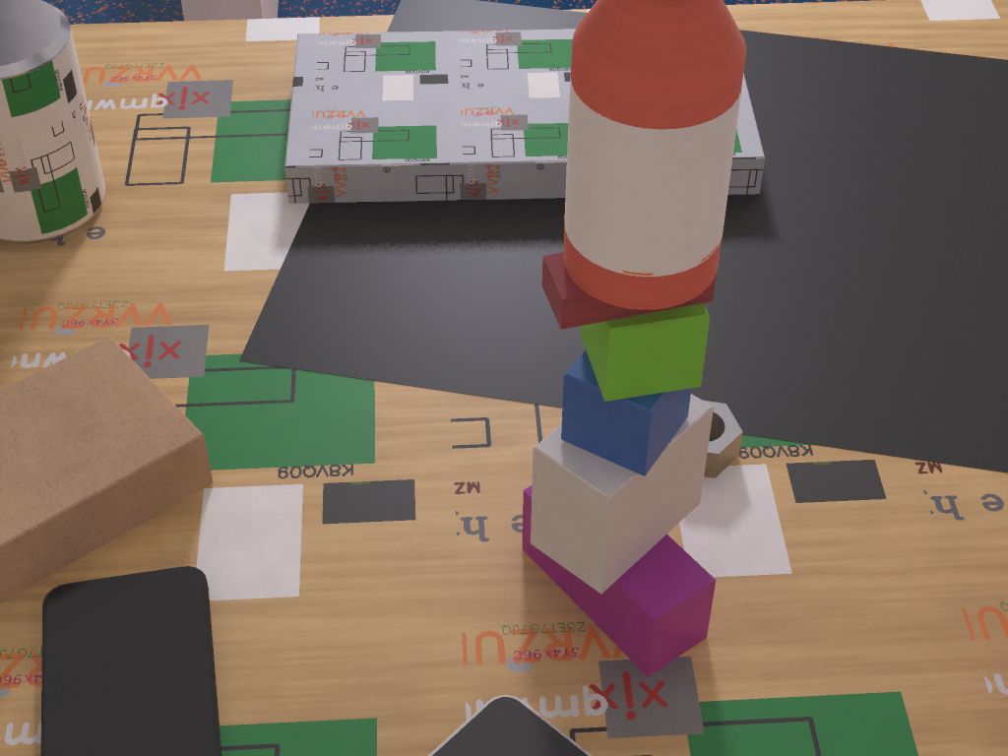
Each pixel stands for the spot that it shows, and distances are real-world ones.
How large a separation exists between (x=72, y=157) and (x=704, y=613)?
0.407 metres

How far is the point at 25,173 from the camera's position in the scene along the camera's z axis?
812mm

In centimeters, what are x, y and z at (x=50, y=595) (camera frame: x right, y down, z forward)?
(-19.1, 9.1, 67.4)

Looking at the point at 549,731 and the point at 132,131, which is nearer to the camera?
the point at 549,731

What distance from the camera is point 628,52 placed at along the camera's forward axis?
1.564ft

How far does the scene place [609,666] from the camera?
2.165 feet

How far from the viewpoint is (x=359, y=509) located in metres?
0.719

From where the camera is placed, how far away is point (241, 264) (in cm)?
83.6

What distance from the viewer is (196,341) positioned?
795 millimetres

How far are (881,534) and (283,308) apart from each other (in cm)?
31.5

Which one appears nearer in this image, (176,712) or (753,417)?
(176,712)

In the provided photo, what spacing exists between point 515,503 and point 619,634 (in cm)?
9.0

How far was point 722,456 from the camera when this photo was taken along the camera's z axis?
2.379 ft

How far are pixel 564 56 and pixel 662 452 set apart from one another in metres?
0.381

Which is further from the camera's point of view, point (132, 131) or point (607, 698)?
point (132, 131)

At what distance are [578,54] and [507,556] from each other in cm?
27.6

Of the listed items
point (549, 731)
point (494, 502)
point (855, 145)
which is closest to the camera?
point (549, 731)

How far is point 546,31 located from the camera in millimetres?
945

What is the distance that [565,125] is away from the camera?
0.879 m

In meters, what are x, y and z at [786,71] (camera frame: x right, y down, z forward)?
(0.170, -0.184, 0.962)

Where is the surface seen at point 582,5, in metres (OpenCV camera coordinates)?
(0.111, -0.528, 2.268)

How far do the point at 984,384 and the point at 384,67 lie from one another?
38.0 cm

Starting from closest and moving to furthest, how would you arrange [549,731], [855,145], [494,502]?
[549,731] < [494,502] < [855,145]
